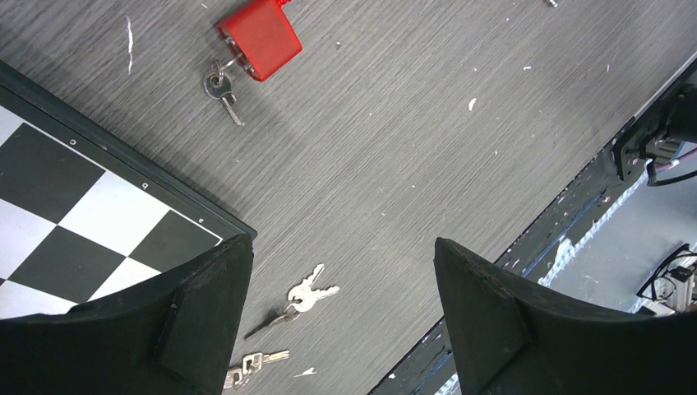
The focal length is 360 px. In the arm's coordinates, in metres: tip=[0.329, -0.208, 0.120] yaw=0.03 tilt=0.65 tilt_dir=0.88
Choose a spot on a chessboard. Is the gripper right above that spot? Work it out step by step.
Chessboard: pixel (105, 224)
Going straight down, the gripper lands at: (272, 171)
Error right in the image ~ -0.094 m
Error up in the image ~ -0.007 m
Image right, in the arm's axes = (cos(yaw), sin(yaw)) = (cos(0.03), sin(0.03)) = (1.000, 0.030)
Image up, in the arm's axes = (-sin(yaw), cos(yaw)) = (-0.030, 1.000)
Move = error right * image right + error up * image up = -0.094 * (1.000, 0.030) + (-0.007) * (-0.030, 1.000) = (-0.094, -0.010) m
Goal = tip + move = (0.329, -0.208) + (-0.094, -0.010) = (0.235, -0.218) m
Distance to move = sqrt((-0.094)**2 + (-0.010)**2) = 0.095 m
Lined up (within 0.02 m)? 0.095 >= 0.02, so no
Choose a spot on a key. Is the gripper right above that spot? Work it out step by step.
Key: pixel (257, 360)
Going straight down, the gripper lands at: (272, 171)
Error right in the image ~ -0.024 m
Error up in the image ~ -0.161 m
Image right, in the arm's axes = (cos(yaw), sin(yaw)) = (cos(0.03), sin(0.03)) = (1.000, 0.030)
Image up, in the arm's axes = (-sin(yaw), cos(yaw)) = (-0.030, 1.000)
Move = error right * image right + error up * image up = -0.024 * (1.000, 0.030) + (-0.161) * (-0.030, 1.000) = (-0.019, -0.162) m
Goal = tip + move = (0.329, -0.208) + (-0.019, -0.162) = (0.310, -0.370) m
Distance to move = sqrt((-0.019)**2 + (-0.162)**2) = 0.163 m
Lined up (within 0.02 m)? 0.163 >= 0.02, so no
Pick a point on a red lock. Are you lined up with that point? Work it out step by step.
Red lock: pixel (257, 32)
Going straight down, the gripper lands at: (272, 171)
Error right in the image ~ -0.008 m
Error up in the image ~ 0.083 m
Image right, in the arm's axes = (cos(yaw), sin(yaw)) = (cos(0.03), sin(0.03)) = (1.000, 0.030)
Image up, in the arm's axes = (-sin(yaw), cos(yaw)) = (-0.030, 1.000)
Move = error right * image right + error up * image up = -0.008 * (1.000, 0.030) + 0.083 * (-0.030, 1.000) = (-0.010, 0.083) m
Goal = tip + move = (0.329, -0.208) + (-0.010, 0.083) = (0.319, -0.125) m
Distance to move = sqrt((-0.010)**2 + 0.083**2) = 0.084 m
Lined up (within 0.02 m)? 0.084 >= 0.02, so no
